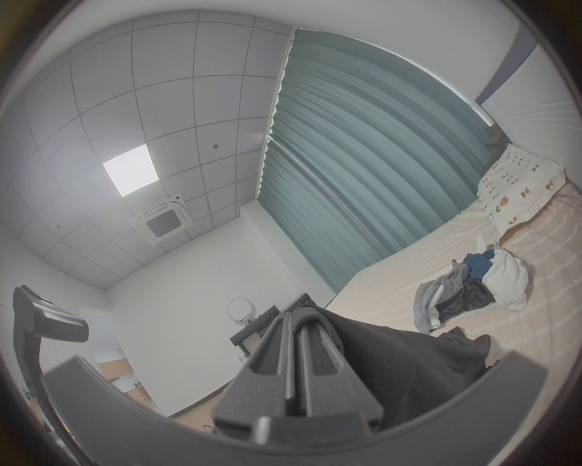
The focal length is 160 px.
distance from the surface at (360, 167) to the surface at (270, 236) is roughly 2.32 m
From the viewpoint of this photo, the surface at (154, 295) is 2.45 m away.
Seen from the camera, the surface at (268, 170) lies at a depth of 2.89 m.
